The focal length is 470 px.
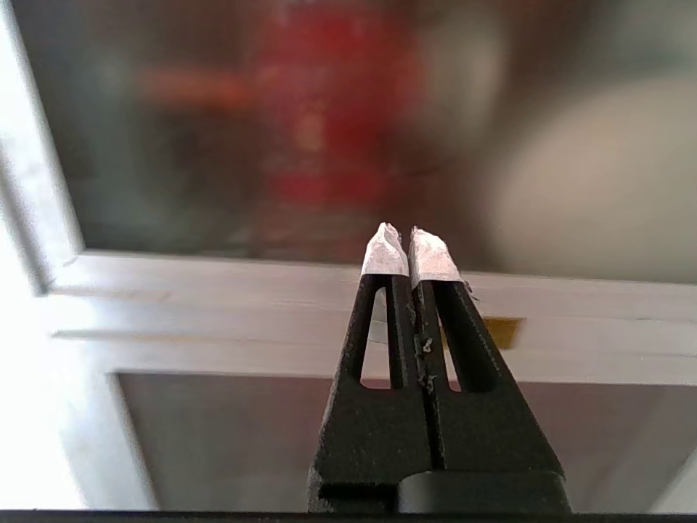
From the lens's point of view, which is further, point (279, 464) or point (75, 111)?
point (279, 464)

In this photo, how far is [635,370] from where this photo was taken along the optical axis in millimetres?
379

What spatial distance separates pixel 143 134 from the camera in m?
0.287

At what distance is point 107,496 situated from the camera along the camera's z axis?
479mm

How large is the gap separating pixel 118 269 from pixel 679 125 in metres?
0.393

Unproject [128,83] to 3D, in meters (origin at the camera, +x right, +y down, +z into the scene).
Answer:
(-0.126, -0.102, 0.271)

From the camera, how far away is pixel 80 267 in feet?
1.073

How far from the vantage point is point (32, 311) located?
340 millimetres

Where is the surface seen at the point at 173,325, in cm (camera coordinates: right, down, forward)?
(-12.9, 4.7, 34.7)

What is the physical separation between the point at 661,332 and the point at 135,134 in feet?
1.325

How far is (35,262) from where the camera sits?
12.84 inches

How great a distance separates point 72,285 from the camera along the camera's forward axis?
33.2cm

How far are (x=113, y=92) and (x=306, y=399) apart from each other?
0.882 ft

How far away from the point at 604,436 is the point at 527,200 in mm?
267

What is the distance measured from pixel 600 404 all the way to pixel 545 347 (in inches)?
4.04

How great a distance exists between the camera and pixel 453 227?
33.3 cm

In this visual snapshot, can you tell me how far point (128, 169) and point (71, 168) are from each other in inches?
1.33

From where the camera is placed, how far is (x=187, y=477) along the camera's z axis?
46.8cm

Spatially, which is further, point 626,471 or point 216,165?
point 626,471

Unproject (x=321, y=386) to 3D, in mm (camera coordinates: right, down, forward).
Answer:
(-22, 104, 391)
